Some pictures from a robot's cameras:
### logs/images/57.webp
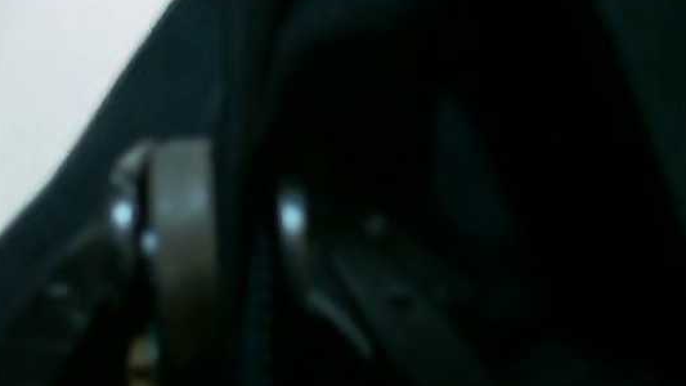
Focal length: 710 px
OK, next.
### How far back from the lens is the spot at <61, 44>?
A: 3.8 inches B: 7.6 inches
B: 7.6 inches

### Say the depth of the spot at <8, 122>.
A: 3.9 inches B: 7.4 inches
B: 7.4 inches

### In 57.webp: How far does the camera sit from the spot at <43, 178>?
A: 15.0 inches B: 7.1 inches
B: 7.1 inches

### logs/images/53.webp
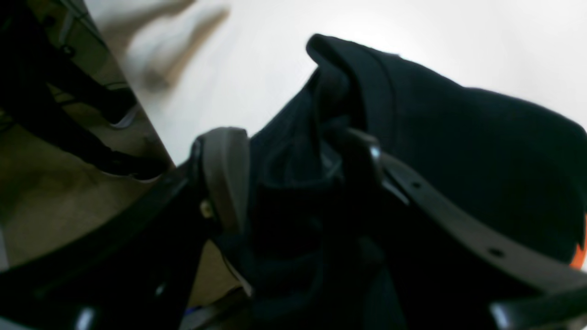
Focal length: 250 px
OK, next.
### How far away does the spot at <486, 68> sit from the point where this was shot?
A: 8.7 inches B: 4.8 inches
A: 8.7 inches

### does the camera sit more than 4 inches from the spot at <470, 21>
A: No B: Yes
B: Yes

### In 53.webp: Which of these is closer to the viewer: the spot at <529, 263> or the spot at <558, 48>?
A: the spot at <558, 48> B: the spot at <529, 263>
B: the spot at <529, 263>

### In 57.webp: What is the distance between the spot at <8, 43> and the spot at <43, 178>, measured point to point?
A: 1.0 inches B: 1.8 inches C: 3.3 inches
B: 1.8 inches

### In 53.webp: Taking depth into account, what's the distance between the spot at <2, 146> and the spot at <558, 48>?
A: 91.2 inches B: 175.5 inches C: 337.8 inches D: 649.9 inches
A: 91.2 inches

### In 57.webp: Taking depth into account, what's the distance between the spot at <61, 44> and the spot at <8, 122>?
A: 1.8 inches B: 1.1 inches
B: 1.1 inches

